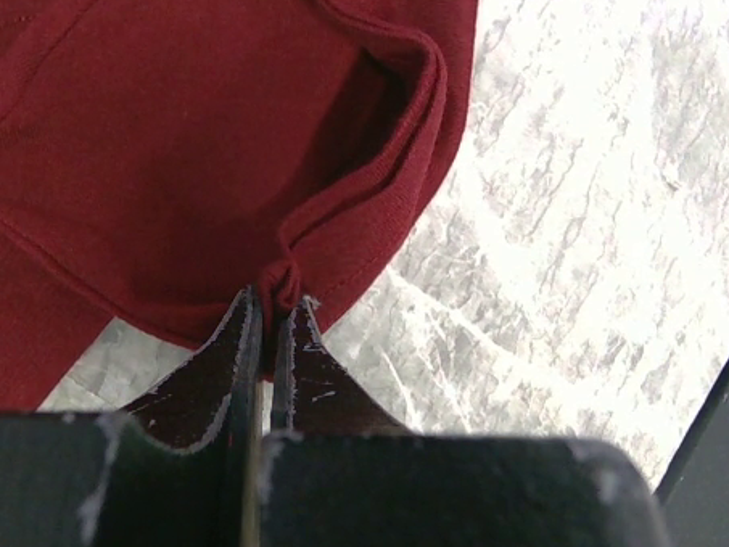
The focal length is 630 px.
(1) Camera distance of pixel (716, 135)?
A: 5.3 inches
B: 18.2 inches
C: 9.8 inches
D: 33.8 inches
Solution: C
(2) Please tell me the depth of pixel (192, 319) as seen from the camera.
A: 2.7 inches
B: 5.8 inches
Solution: B
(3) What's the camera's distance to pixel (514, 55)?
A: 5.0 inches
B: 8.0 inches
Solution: B
